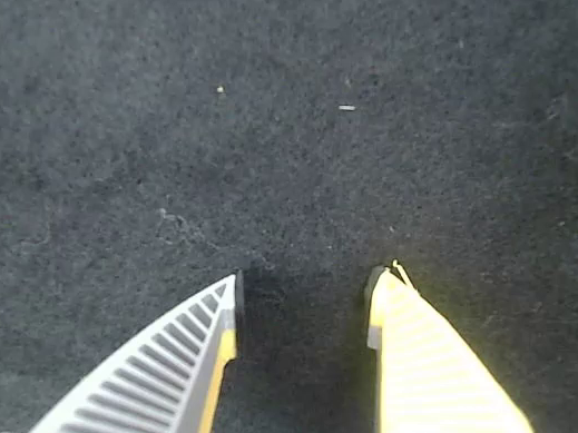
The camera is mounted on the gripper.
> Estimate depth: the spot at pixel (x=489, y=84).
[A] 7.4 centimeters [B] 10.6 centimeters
[B] 10.6 centimeters
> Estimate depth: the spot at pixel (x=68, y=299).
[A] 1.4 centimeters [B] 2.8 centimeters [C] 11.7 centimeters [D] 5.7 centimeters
[C] 11.7 centimeters
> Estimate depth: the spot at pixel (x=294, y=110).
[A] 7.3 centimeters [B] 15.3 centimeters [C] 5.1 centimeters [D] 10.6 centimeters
[D] 10.6 centimeters
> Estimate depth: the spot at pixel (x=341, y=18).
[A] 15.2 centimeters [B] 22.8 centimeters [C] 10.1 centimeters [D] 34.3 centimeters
[C] 10.1 centimeters
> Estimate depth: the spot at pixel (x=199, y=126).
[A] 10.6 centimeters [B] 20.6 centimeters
[A] 10.6 centimeters
